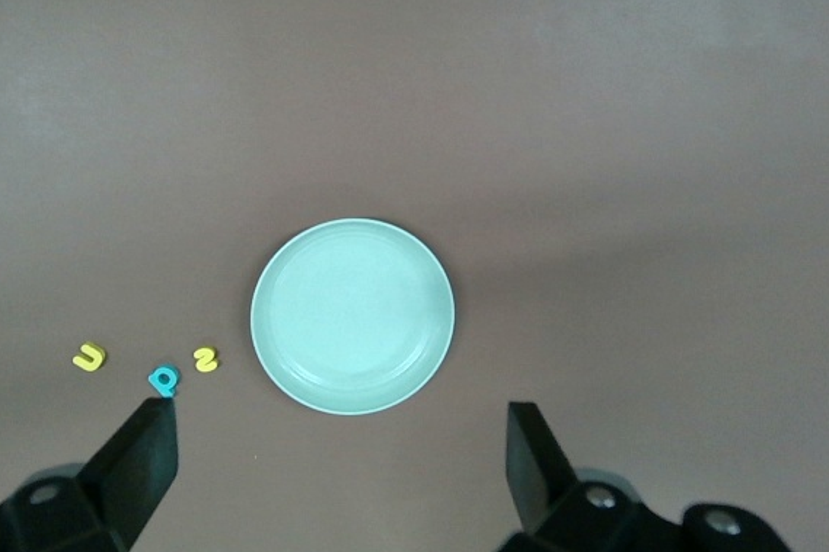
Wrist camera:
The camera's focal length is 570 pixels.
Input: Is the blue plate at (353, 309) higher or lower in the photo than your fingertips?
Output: higher
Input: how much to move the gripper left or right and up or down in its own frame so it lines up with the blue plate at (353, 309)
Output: left: 0.6in and down: 3.5in
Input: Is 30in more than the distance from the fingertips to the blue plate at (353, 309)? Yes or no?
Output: yes
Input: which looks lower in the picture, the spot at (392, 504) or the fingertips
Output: the spot at (392, 504)
